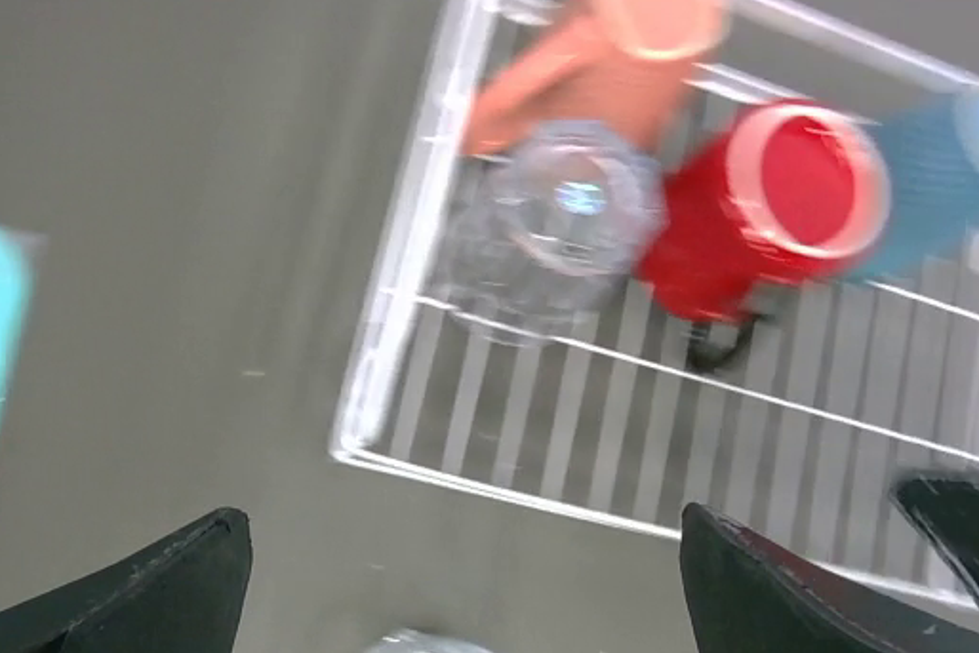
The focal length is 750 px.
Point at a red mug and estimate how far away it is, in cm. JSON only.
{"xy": [779, 200], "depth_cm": 32.1}
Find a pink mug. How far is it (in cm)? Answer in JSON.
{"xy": [619, 56], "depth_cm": 29.5}
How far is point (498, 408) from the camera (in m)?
0.418
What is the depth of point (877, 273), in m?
0.400
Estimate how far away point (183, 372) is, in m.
0.383
